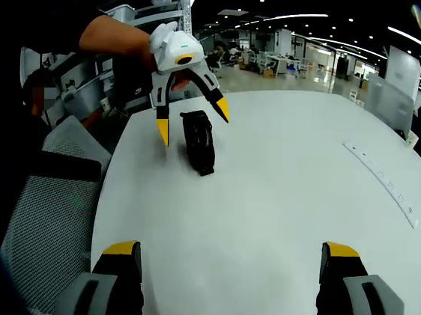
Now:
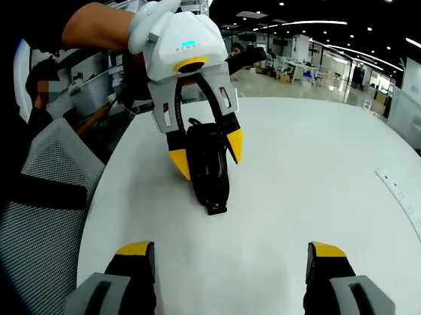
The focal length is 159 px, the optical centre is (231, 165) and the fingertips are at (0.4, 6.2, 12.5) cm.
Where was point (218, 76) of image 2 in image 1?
[203, 69]
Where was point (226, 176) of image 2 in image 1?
[212, 147]
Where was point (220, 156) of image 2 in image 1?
[207, 132]
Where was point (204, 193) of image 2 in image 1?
[196, 162]
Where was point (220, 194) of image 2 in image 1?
[208, 161]
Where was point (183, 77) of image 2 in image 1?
[176, 71]
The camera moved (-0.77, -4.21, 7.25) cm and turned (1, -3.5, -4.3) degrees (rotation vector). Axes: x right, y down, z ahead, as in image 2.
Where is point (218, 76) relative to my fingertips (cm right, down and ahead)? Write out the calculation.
Same point in image 1: (203, 69)
Lens distortion: too large to triangulate
Estimated depth: about 15.5 cm
Right of the camera: about -1.5 cm
Down from the camera: about -9.9 cm
Offset = (right, down, depth) - fingertips = (-1.5, -9.9, 15.5) - (0.4, 6.2, 12.5) = (-1.9, -16.1, 3.0) cm
Between the fingers? no
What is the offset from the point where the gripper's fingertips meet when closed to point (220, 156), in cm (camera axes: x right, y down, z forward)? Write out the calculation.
Same point in image 1: (207, 132)
Lens distortion: too large to triangulate
Estimated depth: about 17.5 cm
Right of the camera = (x - centre x) * depth / focal length = (220 - 231) * 17.5 / 159 = -1.2 cm
Down from the camera = (y - centre y) * depth / focal length = (156 - 165) * 17.5 / 159 = -1.0 cm
Offset = (right, down, depth) - fingertips = (-1.2, -1.0, 17.5) - (0.4, 6.2, 12.5) = (-1.6, -7.2, 5.0) cm
Between the fingers? no
